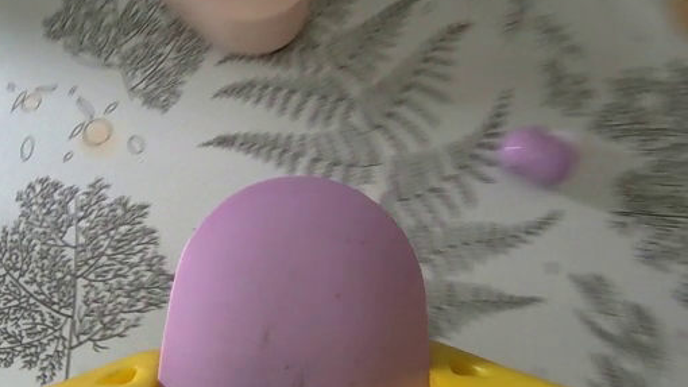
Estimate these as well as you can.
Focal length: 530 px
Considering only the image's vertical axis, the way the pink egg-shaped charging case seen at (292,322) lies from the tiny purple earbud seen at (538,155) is down.
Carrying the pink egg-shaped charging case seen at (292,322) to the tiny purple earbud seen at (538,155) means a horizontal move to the right in the frame.
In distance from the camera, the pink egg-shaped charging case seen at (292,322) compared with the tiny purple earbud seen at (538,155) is closer.
